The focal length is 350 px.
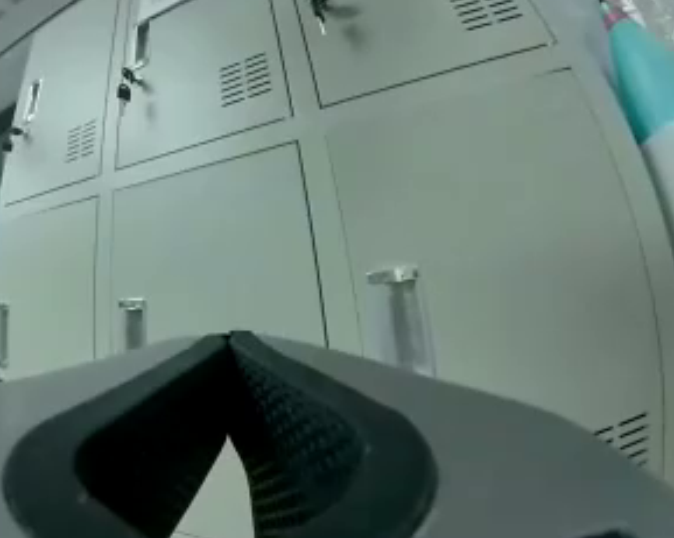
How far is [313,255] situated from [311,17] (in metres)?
0.281

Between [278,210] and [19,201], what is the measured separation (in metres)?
0.474

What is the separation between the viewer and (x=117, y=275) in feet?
1.247

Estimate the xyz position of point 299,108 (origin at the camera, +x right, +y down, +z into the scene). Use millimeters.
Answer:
(-34, -169, 350)

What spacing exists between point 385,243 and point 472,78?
0.182 meters

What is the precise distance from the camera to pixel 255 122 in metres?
0.359

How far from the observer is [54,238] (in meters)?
0.407

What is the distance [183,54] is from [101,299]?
349 mm

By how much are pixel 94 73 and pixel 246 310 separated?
465mm

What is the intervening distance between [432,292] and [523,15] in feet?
0.975

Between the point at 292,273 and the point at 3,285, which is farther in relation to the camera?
the point at 3,285

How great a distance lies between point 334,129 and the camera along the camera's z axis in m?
0.342

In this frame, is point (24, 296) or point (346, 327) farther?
point (24, 296)

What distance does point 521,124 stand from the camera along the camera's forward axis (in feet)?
1.017

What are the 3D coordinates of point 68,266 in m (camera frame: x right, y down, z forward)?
(-0.355, 0.017, 0.397)

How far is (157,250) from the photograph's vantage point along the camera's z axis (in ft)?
1.221

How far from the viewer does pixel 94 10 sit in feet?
1.441

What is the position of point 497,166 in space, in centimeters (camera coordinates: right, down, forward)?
(14.7, -8.4, 31.3)

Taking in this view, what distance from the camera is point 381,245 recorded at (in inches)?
12.98

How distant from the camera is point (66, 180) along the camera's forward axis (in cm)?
41.2

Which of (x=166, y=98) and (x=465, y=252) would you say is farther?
(x=166, y=98)
